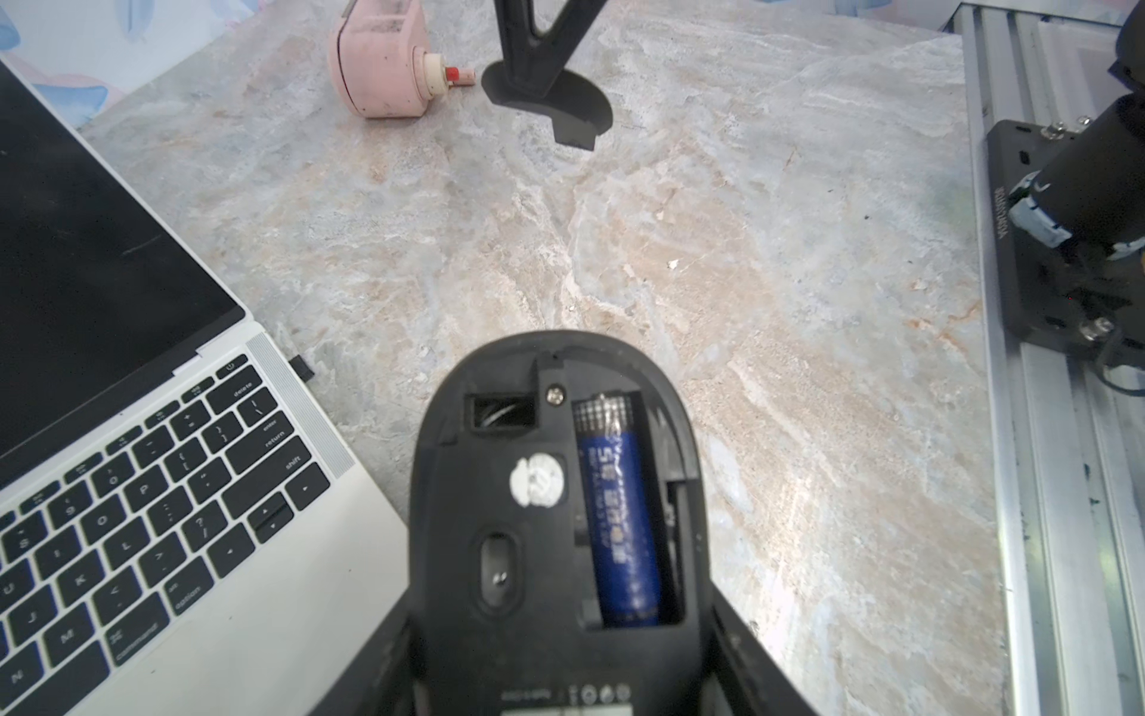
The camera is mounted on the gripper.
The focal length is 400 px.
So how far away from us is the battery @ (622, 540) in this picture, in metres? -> 0.073 metres
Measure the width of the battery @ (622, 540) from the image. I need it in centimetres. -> 1.1 centimetres
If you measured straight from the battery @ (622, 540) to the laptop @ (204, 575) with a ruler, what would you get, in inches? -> 8.2 inches
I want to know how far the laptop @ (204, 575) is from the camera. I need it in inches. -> 7.0 inches
